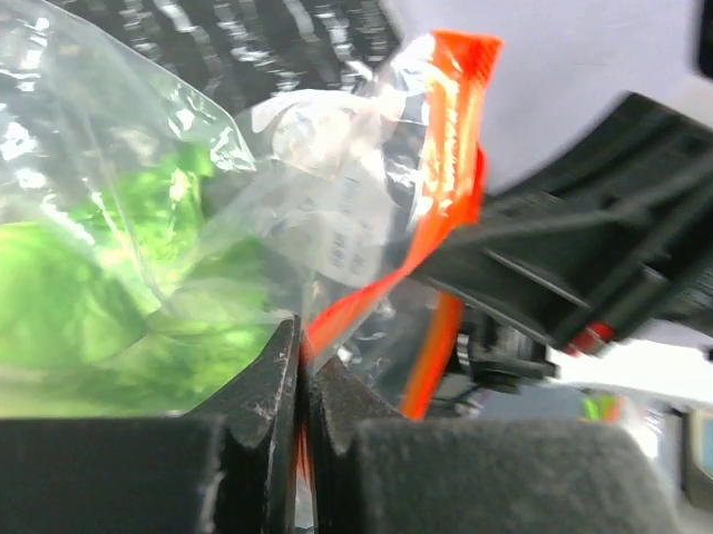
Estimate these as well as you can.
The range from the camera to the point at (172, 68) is 0.422 meters.
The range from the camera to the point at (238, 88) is 0.466 meters.
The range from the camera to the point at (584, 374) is 0.475 meters.
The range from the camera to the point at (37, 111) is 0.346 meters.
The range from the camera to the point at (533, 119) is 0.652 meters.
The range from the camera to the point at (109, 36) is 0.389 meters.
